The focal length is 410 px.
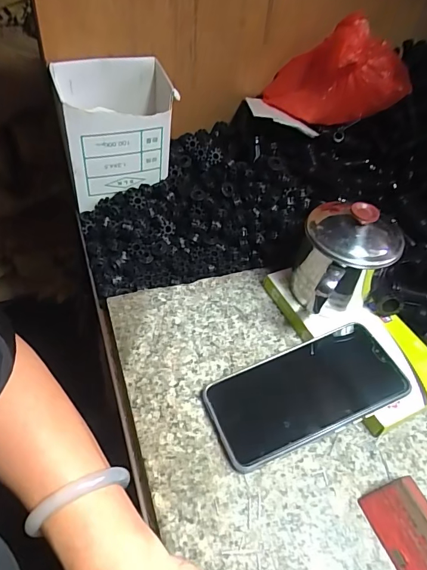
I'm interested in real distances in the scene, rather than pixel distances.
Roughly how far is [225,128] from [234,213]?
15.2 cm

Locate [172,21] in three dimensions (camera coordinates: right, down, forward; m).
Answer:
(-0.043, -0.273, 0.416)

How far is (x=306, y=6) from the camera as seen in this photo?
0.471 metres

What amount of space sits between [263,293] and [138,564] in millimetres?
268

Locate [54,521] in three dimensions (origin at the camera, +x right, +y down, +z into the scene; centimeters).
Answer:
(-9.7, 14.4, 24.2)

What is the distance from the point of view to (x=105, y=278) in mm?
424

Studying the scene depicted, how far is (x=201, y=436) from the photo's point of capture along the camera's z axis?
0.324 metres

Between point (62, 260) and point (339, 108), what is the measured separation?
3.095 ft

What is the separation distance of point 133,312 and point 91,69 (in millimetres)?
280

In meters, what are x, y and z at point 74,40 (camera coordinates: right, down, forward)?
(-0.159, -0.277, 0.449)

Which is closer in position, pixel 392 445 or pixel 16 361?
pixel 16 361

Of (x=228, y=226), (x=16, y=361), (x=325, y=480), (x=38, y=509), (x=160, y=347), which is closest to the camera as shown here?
(x=38, y=509)

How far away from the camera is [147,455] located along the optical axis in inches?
12.19

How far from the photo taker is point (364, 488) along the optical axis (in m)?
0.314

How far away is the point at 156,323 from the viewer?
1.289 ft

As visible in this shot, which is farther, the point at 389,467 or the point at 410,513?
the point at 389,467

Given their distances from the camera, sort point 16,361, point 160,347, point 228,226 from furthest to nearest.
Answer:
point 228,226 → point 160,347 → point 16,361

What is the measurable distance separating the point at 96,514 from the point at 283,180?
15.00 inches

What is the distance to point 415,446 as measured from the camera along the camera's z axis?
1.121 feet

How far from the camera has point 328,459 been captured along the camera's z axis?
0.325 metres

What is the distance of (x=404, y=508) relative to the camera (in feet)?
0.949

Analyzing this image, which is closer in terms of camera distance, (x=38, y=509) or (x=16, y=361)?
(x=38, y=509)
